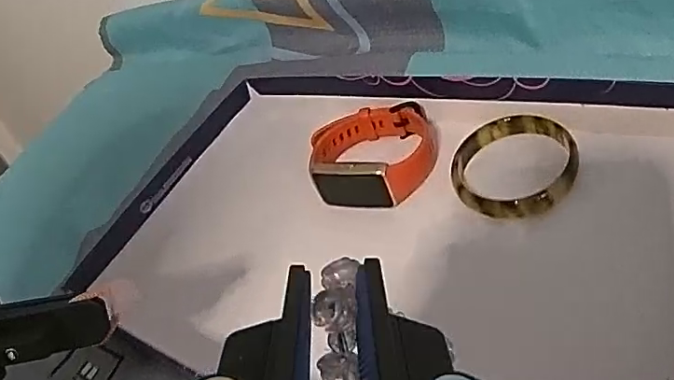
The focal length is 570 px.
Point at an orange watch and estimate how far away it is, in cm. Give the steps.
Location: (349, 184)
Opposite edges: (310, 166), (437, 149)
Size in the image = √((437 − 310)² + (166 − 149)²) = 128 px
Actual size ≈ 6.5 cm
Distance = focal length × actual size ÷ size in the image = 570 × 6.5 ÷ 128 = 28.9 cm
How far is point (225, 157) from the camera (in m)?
0.364
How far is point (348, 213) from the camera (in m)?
0.289
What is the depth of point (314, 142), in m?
0.322
